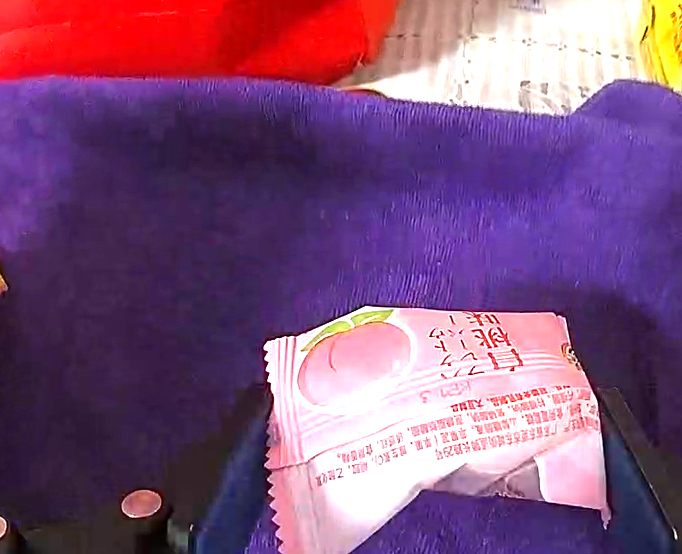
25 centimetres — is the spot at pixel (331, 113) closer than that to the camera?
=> yes
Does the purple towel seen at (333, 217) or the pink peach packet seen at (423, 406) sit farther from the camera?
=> purple towel
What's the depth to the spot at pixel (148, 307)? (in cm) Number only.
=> 18.3
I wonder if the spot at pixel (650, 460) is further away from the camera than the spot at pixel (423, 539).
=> no
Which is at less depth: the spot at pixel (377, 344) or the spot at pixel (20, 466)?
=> spot at pixel (377, 344)
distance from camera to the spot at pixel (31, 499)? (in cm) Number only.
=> 16.2
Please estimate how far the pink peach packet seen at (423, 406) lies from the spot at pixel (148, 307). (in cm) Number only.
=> 12.0
